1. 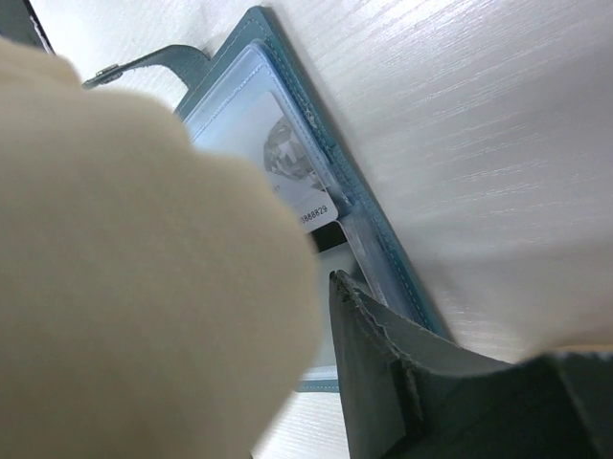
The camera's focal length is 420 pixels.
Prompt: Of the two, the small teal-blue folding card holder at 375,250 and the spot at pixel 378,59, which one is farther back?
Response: The small teal-blue folding card holder at 375,250.

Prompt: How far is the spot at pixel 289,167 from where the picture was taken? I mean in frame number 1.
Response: Around 15.9cm.

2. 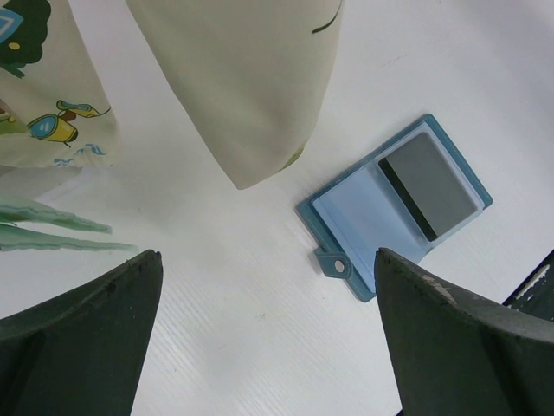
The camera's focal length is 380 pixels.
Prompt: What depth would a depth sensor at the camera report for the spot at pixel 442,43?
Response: Around 36.5cm.

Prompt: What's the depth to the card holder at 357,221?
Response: Around 32.6cm.

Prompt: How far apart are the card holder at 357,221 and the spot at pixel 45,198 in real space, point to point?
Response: Around 26.3cm.

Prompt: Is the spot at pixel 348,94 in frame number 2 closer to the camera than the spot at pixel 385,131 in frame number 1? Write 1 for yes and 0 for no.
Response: 0

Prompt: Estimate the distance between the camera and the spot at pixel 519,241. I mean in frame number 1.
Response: Around 12.6cm.

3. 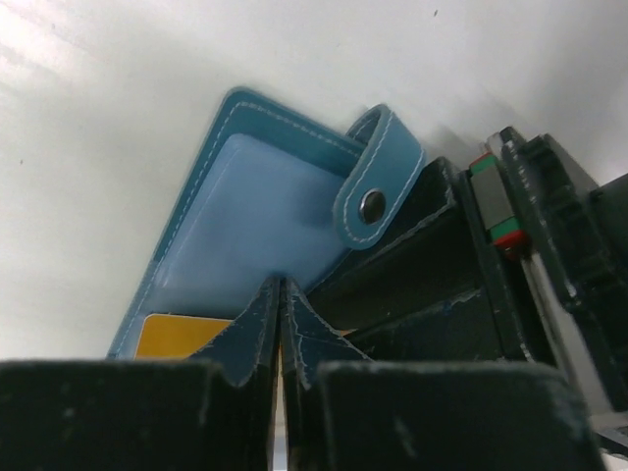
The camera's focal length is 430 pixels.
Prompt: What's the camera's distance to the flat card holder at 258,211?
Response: Around 13.0cm.

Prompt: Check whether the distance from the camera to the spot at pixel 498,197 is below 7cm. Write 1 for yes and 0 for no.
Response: 0

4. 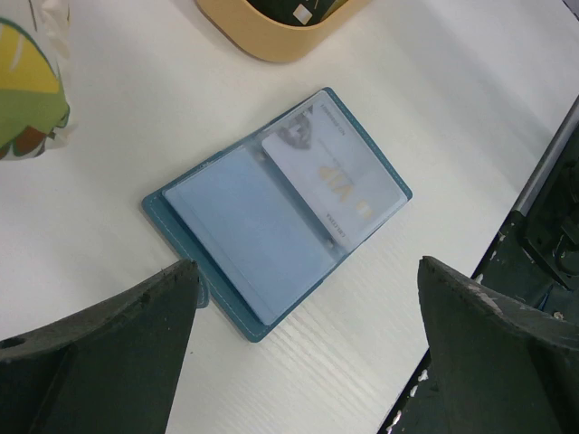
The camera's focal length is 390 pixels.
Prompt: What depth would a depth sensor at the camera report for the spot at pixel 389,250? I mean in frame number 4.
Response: Around 27.4cm.

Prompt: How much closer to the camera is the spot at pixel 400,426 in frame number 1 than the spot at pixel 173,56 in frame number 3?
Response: 4.3cm.

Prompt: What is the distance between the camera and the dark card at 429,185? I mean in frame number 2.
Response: Around 33.5cm.

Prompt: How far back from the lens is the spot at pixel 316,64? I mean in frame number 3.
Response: Around 12.0cm.

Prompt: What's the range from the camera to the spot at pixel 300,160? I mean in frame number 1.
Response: Around 15.4cm.

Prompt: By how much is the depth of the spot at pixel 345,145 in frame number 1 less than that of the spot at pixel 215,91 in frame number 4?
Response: 11.0cm.

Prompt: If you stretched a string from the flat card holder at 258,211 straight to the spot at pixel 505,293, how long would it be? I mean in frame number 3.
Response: Around 7.1cm.

